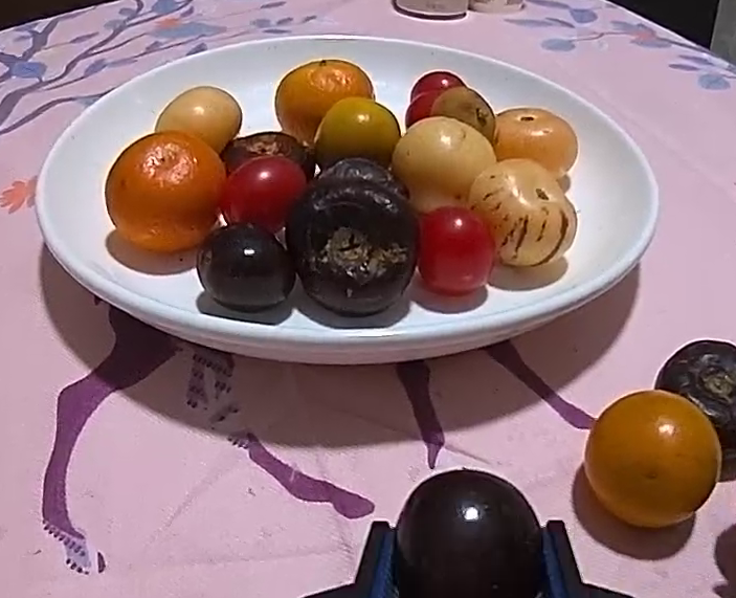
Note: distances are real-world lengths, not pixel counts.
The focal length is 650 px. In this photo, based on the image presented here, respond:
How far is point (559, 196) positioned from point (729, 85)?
0.35m

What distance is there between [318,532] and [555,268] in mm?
134

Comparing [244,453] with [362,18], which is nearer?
[244,453]

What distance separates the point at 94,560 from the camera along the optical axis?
5.92 inches

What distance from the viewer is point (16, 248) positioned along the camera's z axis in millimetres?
256

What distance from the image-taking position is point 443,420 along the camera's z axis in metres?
0.19

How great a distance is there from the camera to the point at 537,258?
0.22m

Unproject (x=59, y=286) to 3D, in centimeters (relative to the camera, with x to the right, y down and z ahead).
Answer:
(-12.3, -0.8, 23.6)

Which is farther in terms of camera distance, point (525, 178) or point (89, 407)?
point (525, 178)

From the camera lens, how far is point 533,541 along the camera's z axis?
103mm

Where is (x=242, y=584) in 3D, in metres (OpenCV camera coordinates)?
(-0.033, 0.070, 0.149)

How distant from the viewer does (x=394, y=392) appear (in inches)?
7.81

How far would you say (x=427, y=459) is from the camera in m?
0.18

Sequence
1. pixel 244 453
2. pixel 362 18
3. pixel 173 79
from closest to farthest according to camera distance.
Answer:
1. pixel 244 453
2. pixel 173 79
3. pixel 362 18

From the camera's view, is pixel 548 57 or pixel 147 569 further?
pixel 548 57

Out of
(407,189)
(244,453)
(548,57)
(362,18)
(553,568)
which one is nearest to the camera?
(553,568)

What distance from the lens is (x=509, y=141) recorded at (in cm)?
27.4

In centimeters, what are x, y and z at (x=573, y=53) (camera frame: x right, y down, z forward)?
(16.0, -20.6, 48.3)

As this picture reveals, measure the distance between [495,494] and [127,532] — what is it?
107 millimetres

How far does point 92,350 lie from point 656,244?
0.24 m

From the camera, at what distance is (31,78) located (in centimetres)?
44.0

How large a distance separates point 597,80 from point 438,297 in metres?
0.31

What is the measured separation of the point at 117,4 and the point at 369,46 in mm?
361
